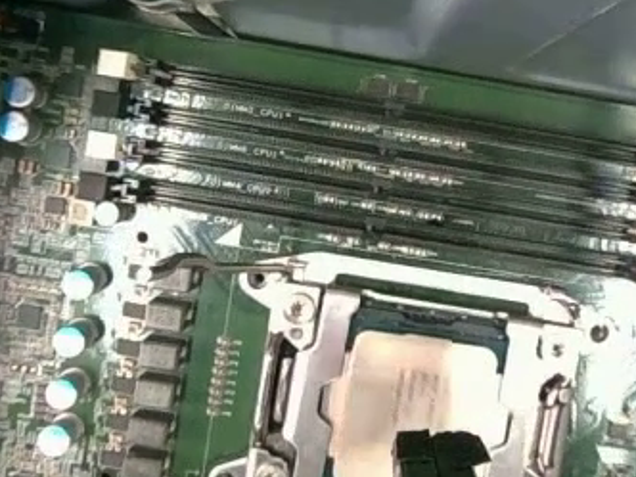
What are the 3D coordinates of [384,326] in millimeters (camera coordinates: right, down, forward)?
(18, 23, 201)

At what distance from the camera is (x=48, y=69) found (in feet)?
0.675

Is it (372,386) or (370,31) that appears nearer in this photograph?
(370,31)

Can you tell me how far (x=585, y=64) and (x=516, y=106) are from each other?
3.7cm

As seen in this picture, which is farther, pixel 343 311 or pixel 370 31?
pixel 343 311

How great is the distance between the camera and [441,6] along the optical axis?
138mm

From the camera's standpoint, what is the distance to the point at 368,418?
0.666 ft

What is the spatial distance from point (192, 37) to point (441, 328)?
0.332 ft

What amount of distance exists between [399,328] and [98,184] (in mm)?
84

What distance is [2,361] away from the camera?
0.703ft

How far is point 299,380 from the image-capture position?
0.670 ft

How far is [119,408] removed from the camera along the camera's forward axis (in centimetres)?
21.4

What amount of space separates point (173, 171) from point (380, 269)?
0.199 ft

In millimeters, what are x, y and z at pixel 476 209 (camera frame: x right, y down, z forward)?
(43, -8, 202)

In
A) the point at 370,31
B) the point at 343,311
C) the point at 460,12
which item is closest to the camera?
the point at 460,12

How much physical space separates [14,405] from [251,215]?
0.082 m

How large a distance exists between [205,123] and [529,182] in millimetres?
88

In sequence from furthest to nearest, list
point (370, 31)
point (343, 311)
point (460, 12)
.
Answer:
point (343, 311) > point (370, 31) > point (460, 12)

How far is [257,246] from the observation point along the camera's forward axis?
0.680 feet

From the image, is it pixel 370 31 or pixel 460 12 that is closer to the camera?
pixel 460 12

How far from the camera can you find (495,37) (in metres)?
0.151

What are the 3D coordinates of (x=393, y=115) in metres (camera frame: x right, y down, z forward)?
(0.020, -0.033, 0.200)

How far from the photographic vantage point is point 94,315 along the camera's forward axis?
8.33 inches
